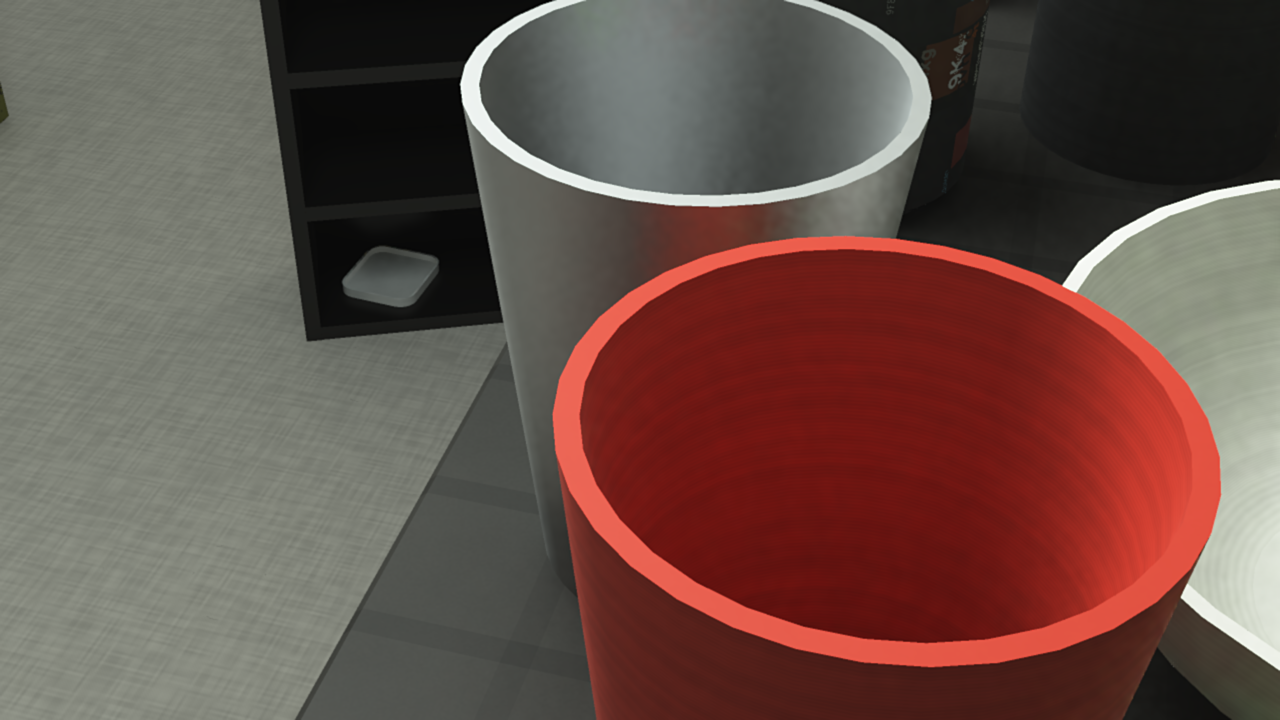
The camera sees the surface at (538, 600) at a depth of 31.6 cm.
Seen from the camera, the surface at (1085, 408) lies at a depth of 20.4 cm.
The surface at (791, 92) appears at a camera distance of 30.1 cm.
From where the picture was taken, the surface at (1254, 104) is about 43.3 cm away.
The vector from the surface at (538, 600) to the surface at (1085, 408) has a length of 14.2 cm.
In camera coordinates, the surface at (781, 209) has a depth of 24.0 cm.
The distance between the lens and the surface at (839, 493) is 23.1 cm.
